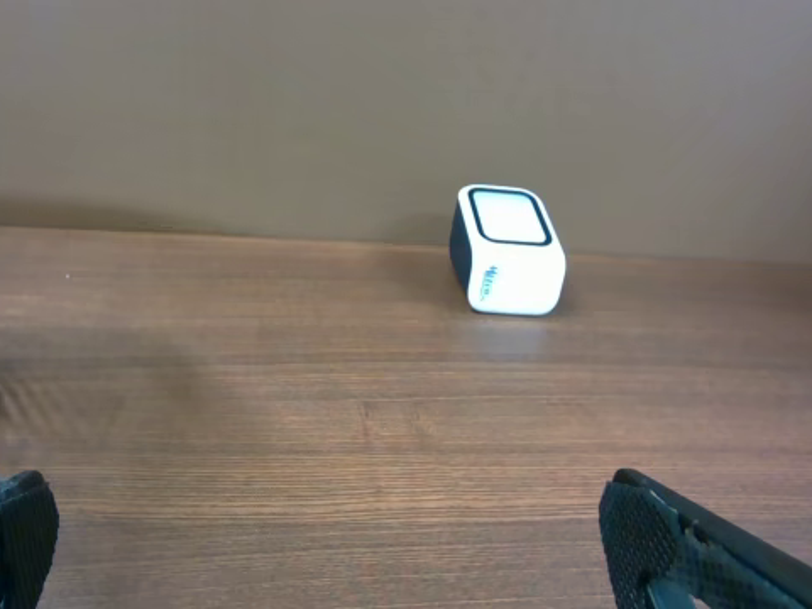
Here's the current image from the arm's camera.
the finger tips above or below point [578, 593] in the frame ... Above.
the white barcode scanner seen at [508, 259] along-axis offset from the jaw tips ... 392mm.
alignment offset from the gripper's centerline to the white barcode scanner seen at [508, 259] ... Right 158mm and down 108mm.
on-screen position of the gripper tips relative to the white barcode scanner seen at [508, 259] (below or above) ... Below.
